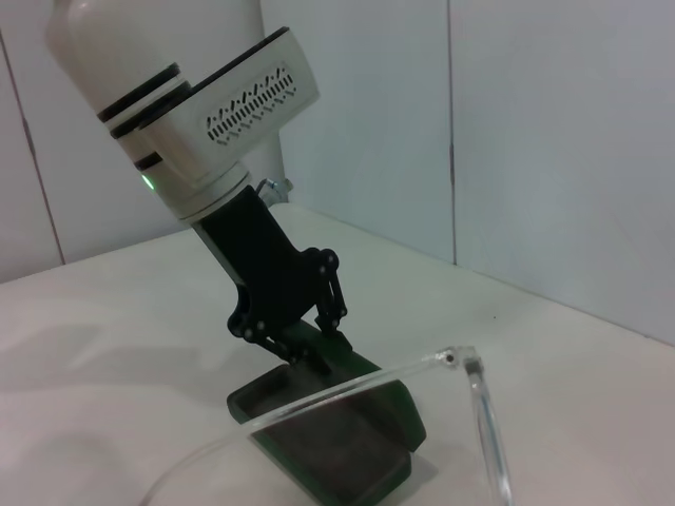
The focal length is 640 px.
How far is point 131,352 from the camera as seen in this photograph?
68.1cm

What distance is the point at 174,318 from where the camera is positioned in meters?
0.747

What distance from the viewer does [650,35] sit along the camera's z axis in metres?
0.523

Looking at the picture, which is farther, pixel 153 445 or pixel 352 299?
pixel 352 299

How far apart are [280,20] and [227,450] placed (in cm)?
64.4

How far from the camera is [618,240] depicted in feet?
2.017

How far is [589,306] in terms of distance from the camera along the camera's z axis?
673mm

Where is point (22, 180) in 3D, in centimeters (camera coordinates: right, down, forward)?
(-44.9, -10.3, 89.9)

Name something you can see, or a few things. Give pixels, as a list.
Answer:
- clear glasses (465, 389)

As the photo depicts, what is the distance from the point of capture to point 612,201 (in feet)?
1.985

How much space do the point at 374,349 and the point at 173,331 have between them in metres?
0.231

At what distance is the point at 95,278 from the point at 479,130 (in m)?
0.540

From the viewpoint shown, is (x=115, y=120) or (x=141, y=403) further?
(x=141, y=403)

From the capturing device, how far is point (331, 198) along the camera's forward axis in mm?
987

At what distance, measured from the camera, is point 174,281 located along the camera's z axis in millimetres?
842

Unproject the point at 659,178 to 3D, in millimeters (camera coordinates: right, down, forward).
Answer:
(274, -66, 561)

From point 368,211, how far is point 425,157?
0.161 metres

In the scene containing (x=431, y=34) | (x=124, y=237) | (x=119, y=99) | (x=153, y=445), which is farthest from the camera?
(x=124, y=237)
